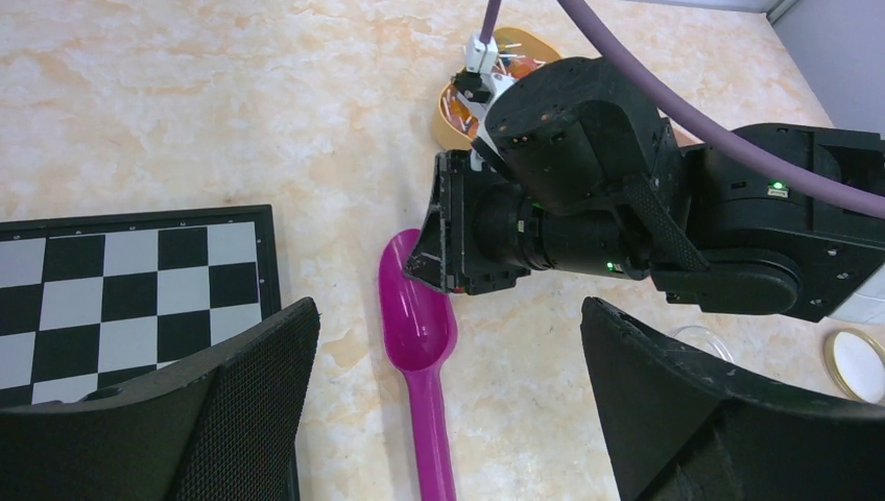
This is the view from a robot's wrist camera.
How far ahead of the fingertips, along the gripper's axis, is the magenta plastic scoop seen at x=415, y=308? approx. 12.0 centimeters
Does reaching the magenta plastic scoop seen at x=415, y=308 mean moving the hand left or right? left
